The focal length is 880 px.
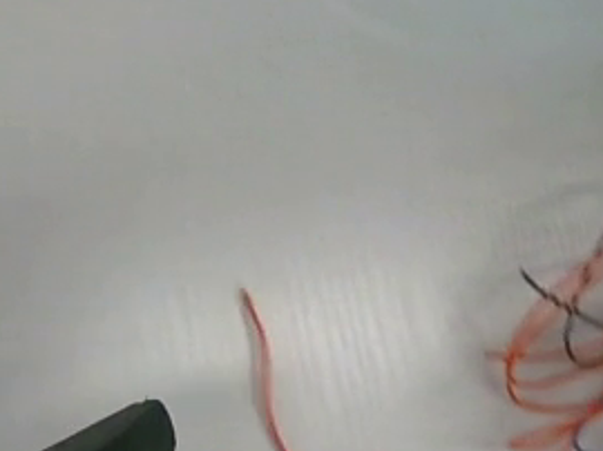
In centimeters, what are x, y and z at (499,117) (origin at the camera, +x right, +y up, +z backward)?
(7.5, 4.1, -32.9)

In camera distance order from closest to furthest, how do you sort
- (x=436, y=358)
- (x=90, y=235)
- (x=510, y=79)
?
(x=90, y=235) → (x=436, y=358) → (x=510, y=79)

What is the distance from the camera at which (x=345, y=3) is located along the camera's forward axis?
1.048ft

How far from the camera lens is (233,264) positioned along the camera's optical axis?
296 mm

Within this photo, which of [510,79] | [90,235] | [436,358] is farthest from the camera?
[510,79]

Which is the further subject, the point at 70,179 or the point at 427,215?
the point at 427,215

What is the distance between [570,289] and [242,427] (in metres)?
0.136

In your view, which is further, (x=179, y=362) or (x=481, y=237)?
(x=481, y=237)

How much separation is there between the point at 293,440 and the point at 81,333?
7.6cm

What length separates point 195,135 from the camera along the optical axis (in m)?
0.299

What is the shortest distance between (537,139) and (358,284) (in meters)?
0.093

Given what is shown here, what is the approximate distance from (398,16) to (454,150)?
52 millimetres

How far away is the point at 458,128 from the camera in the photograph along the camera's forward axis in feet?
1.065

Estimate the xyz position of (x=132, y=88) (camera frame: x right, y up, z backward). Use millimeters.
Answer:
(-52, 43, -296)

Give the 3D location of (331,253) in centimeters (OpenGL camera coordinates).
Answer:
(1.1, -1.0, -30.5)

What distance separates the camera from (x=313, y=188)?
1.006 feet

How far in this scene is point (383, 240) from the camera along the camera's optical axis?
1.019ft

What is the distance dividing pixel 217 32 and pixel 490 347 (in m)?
0.145

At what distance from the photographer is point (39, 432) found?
0.273m

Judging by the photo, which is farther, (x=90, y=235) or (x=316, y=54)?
(x=316, y=54)

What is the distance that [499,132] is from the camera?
329 millimetres

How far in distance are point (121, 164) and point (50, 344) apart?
0.061 m

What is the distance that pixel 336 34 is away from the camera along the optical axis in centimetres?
31.7
